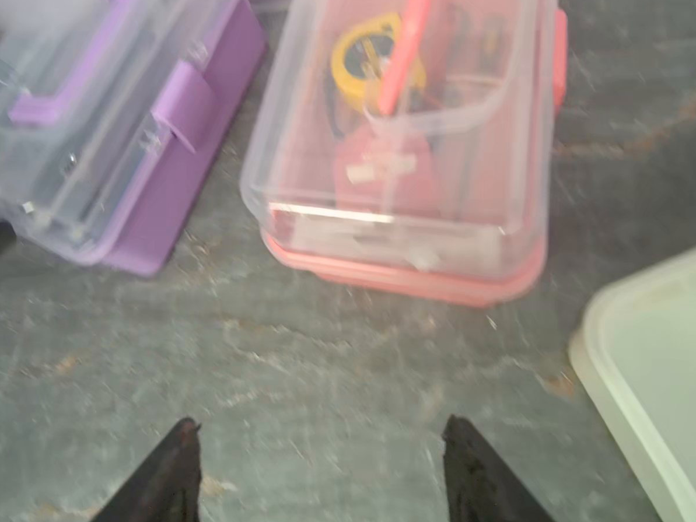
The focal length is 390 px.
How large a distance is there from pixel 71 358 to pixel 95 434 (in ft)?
0.225

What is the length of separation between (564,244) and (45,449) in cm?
42.2

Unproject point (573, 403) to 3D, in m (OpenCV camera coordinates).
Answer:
(0.130, 0.076, 0.249)

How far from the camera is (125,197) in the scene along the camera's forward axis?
0.273 metres

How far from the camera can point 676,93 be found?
0.934 ft

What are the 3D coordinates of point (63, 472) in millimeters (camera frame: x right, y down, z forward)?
(-225, 155, 307)

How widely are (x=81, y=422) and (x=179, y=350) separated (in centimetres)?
9.9

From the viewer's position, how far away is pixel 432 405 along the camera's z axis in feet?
0.866

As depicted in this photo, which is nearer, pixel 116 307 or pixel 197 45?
pixel 197 45

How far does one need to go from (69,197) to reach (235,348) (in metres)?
0.156

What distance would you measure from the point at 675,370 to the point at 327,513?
0.218 m

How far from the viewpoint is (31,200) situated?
24.7 centimetres

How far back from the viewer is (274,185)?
20.0 cm

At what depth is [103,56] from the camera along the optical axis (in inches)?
10.29

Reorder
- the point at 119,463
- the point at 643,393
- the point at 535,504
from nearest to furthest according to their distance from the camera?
the point at 535,504 → the point at 643,393 → the point at 119,463

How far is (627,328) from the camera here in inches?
9.95

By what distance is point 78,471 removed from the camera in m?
0.304

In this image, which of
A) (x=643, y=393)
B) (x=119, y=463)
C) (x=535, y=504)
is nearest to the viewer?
(x=535, y=504)

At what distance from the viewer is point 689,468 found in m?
0.230

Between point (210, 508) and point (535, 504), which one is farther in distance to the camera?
point (210, 508)

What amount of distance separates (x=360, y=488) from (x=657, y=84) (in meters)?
0.329

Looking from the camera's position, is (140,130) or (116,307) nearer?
(140,130)

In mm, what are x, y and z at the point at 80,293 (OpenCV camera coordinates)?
(-251, 28, 351)
